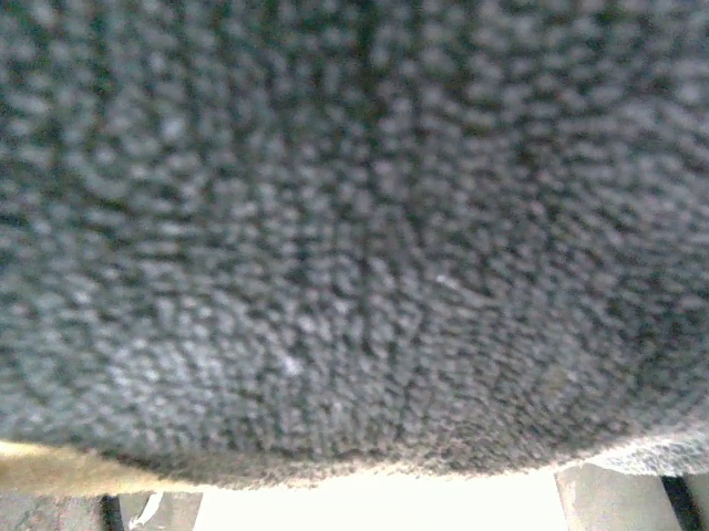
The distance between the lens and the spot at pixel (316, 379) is 5.1 cm.
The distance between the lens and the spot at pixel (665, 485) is 7.1 cm.
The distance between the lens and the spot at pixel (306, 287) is 4.4 cm.
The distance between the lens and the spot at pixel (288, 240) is 4.1 cm.
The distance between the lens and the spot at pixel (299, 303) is 4.5 cm.
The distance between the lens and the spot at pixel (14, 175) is 3.7 cm.
